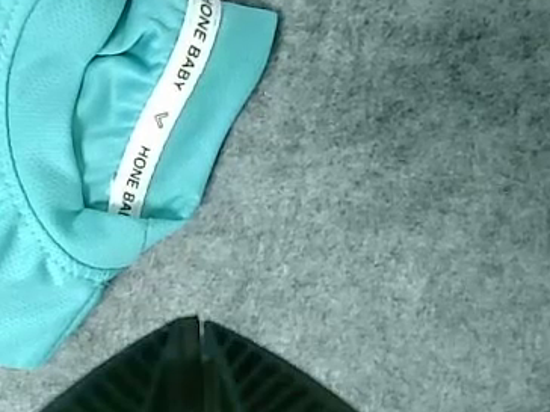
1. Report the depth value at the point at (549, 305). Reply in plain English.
The point at (549, 305) sits about 8.5in away.
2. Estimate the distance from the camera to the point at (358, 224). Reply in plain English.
Its depth is about 8.4in.
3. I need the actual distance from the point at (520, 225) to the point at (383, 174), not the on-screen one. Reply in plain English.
The distance is about 1.8in.
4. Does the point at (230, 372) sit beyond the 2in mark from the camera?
yes
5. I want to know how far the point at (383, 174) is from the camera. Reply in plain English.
It's 8.3in away.
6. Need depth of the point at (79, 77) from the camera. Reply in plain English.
Roughly 7.5in from the viewpoint.
